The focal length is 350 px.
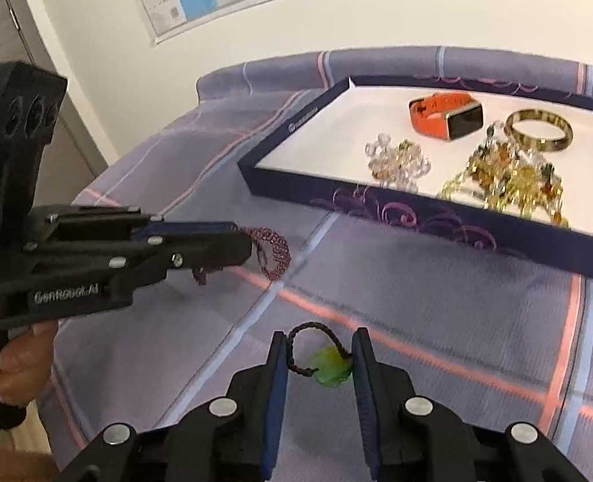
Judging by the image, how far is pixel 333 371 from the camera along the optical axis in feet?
0.38

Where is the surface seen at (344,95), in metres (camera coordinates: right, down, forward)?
(0.050, -0.160, 0.359)

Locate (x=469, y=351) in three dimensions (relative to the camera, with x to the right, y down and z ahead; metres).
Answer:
(0.079, 0.050, 0.140)

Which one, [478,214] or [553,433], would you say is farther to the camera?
[478,214]

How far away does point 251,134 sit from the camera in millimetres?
385

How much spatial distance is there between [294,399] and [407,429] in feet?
0.30

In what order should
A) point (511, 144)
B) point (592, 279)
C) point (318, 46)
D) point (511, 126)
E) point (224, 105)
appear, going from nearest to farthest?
point (592, 279), point (511, 144), point (511, 126), point (318, 46), point (224, 105)

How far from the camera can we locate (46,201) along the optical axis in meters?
1.15

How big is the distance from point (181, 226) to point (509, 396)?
177 mm

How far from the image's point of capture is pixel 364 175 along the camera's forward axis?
10.25 inches

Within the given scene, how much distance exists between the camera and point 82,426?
16.9cm

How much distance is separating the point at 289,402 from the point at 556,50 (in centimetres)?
40.6

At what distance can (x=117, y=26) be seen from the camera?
71.1 cm

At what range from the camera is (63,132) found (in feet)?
3.73

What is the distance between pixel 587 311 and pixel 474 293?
64 millimetres

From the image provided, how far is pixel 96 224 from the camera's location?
0.554 ft

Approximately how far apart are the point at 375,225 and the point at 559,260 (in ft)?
0.38

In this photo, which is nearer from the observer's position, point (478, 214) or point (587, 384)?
point (587, 384)

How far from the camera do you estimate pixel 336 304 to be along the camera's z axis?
0.18 meters

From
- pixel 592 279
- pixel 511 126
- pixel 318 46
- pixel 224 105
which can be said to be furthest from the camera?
pixel 224 105

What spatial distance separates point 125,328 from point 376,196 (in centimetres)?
19.2

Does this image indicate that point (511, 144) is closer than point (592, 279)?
No

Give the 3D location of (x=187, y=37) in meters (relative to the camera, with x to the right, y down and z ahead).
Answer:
(-0.224, -0.412, 0.598)
